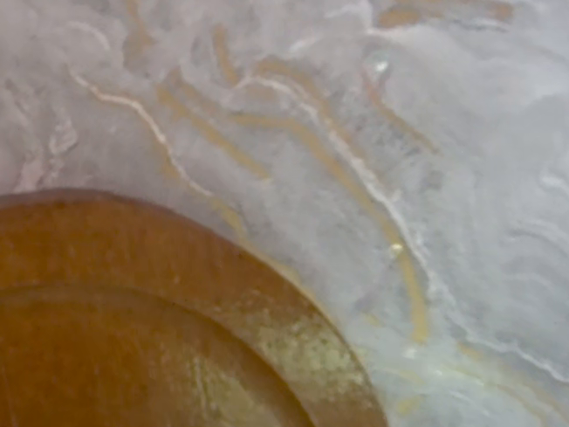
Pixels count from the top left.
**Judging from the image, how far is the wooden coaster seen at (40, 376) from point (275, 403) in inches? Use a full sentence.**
The distance of the wooden coaster seen at (40, 376) from point (275, 403) is about 1.4 inches.

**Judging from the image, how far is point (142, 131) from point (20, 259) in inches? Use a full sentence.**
The distance of point (142, 131) from point (20, 259) is about 1.1 inches.

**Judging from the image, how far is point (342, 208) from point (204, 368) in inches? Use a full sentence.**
The distance of point (342, 208) from point (204, 368) is about 1.3 inches.

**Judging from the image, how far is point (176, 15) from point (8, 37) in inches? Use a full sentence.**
The distance of point (176, 15) from point (8, 37) is about 1.0 inches.

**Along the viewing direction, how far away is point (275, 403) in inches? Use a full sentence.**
Measured from the camera, point (275, 403) is 3.7 inches away.

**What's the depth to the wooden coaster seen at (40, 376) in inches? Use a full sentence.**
The estimated depth of the wooden coaster seen at (40, 376) from the camera is 3.1 inches.

